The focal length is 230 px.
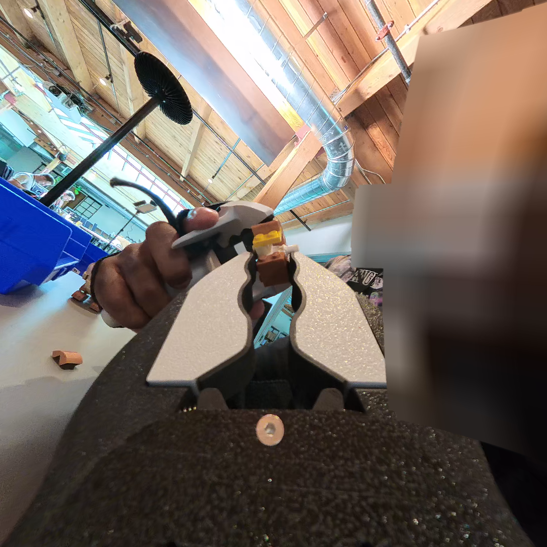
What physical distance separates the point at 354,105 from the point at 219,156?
10.719 feet

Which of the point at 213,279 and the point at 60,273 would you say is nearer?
the point at 213,279

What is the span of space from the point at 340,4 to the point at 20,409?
9.537 feet

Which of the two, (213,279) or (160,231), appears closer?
(213,279)

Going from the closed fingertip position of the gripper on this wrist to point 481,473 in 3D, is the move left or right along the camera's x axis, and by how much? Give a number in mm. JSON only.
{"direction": "right", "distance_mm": 43}

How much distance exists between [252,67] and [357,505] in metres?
2.732

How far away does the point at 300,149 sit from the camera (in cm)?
219.8

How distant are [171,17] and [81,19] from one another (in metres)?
3.314

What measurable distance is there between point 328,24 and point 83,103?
215.49 inches

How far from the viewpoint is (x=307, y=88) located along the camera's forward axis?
5.821ft

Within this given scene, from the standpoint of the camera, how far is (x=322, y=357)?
0.225 feet

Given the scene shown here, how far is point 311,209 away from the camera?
169.54 inches

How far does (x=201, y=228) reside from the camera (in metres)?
0.156

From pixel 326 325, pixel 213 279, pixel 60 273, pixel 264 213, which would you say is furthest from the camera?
pixel 60 273

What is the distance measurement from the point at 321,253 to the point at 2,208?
3263 millimetres

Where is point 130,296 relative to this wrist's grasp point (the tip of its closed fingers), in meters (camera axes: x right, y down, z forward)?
(-0.104, 0.027, 0.025)

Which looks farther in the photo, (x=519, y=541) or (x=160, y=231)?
(x=160, y=231)

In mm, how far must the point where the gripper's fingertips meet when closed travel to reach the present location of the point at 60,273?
367

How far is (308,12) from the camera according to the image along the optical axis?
199.6 centimetres

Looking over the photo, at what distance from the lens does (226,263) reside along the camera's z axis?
0.368ft

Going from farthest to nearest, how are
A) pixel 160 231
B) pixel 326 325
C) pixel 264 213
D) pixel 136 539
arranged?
pixel 160 231
pixel 264 213
pixel 326 325
pixel 136 539

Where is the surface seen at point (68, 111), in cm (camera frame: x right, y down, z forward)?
(-425.9, -336.1, 476.2)

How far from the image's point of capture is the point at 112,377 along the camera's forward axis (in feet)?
0.206

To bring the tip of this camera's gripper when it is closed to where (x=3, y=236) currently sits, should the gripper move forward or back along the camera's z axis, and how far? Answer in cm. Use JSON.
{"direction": "forward", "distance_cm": 11.0}

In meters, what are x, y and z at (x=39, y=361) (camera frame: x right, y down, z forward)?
(-0.205, 0.077, 0.201)

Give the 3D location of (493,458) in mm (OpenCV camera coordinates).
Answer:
(172, 145, 179)

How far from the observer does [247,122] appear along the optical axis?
2.198m
